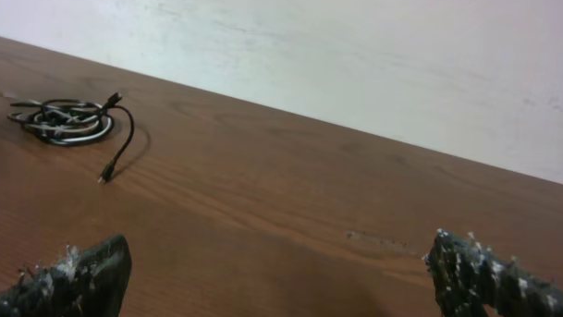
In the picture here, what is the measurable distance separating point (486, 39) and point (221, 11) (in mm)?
448

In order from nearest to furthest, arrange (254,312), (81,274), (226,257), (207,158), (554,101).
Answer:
(81,274) → (254,312) → (226,257) → (207,158) → (554,101)

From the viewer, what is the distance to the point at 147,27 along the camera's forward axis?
0.59 metres

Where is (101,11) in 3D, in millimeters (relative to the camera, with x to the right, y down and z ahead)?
(-372, -303, 603)

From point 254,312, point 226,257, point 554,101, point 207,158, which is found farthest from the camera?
point 554,101

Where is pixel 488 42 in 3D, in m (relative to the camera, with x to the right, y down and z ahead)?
(0.329, -0.184, 0.481)

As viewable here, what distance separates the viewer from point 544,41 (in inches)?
18.33

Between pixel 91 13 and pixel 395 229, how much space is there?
70.6 cm

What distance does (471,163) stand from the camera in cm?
56.9

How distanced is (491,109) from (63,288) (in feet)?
2.07

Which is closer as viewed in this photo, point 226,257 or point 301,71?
point 226,257

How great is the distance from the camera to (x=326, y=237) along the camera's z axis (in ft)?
1.12

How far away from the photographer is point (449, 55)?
0.50 metres

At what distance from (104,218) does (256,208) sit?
163mm

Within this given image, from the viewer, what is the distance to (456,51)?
496mm

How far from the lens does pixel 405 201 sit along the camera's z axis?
430 millimetres

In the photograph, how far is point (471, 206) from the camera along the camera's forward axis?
447mm

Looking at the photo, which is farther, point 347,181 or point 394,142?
point 394,142

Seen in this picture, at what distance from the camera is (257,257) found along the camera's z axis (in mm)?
301

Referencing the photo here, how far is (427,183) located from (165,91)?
1.676ft

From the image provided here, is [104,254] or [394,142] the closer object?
[104,254]

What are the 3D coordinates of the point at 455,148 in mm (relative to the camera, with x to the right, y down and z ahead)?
(329, -19, 574)

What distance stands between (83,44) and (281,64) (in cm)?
45.4
